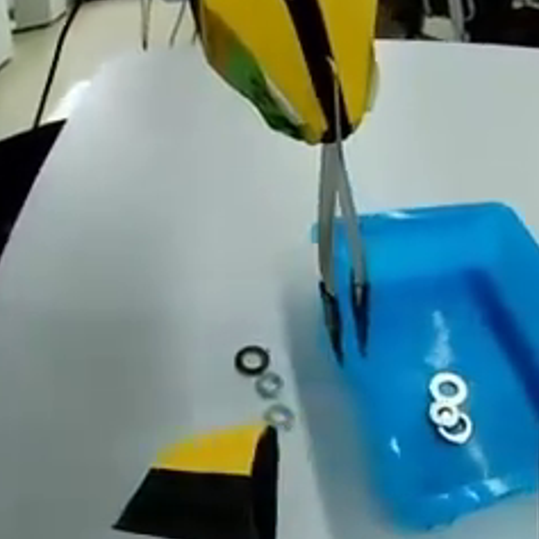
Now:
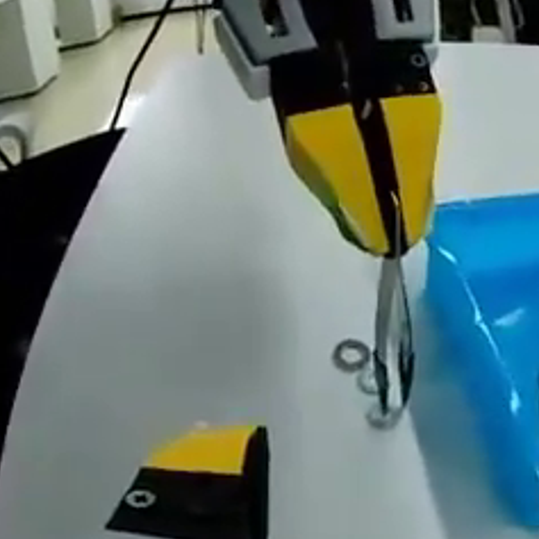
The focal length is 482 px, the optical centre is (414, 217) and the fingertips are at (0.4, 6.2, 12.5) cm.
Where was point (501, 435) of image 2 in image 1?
[388, 443]
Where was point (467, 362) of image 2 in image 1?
[360, 370]
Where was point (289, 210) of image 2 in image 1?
[207, 211]
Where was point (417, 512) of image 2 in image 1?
[307, 519]
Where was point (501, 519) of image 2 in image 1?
[386, 528]
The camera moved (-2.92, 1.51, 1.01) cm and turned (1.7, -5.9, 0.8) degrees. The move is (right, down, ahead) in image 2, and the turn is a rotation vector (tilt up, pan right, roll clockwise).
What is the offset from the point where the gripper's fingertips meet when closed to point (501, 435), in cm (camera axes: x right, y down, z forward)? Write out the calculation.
Same point in image 1: (388, 443)
Lens distortion: too large to triangulate
Depth by eye ≈ 17.6 cm
Right of the camera ≈ 3.5 cm
Down from the camera ≈ 8.7 cm
From the fingertips = (right, down, depth) − fingertips = (3.5, 8.7, 17.6) − (0.4, 6.2, 12.5) = (3.1, 2.5, 5.1) cm
Would closing now pinch that exact spot? no
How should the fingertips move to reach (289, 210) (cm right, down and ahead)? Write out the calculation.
Same point in image 1: (207, 211)
Lens distortion: too large to triangulate
Depth by eye ≈ 33.3 cm
Right of the camera ≈ -8.8 cm
Down from the camera ≈ -0.5 cm
From the fingertips = (right, down, depth) − fingertips = (-8.8, -0.5, 33.3) − (0.4, 6.2, 12.5) = (-9.2, -6.7, 20.8) cm
Would closing now pinch that exact spot? no
